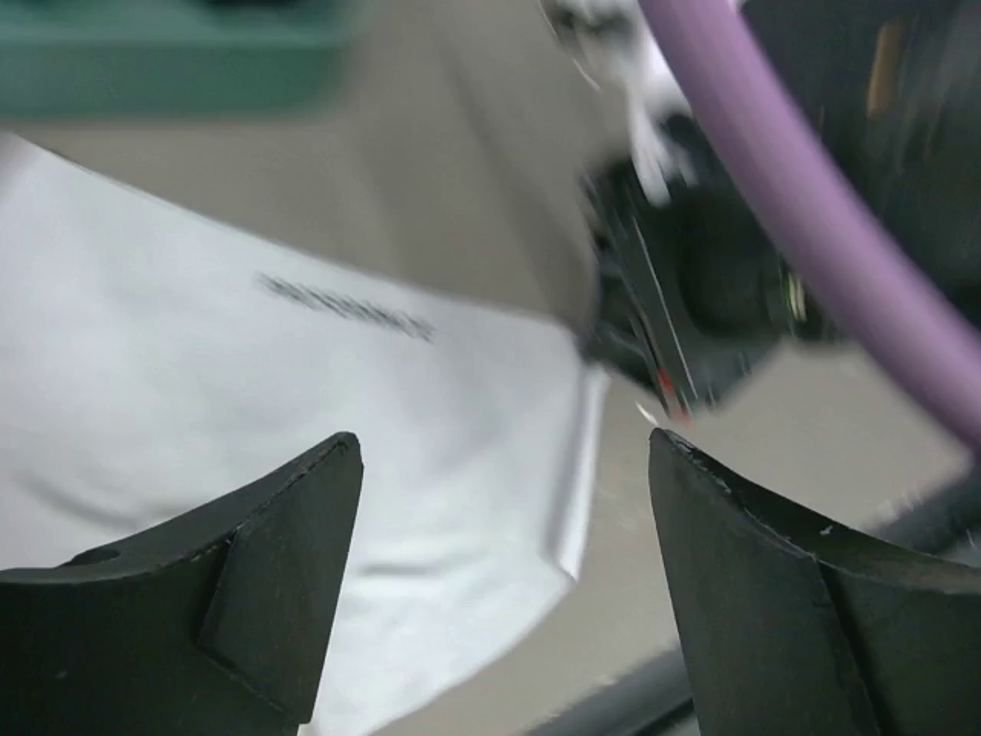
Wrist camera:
how much distance between gripper fingers and the fabric @ [181, 351]
Reply in plain English. Right now, the fabric @ [181, 351] is 19.0 cm from the gripper tips.
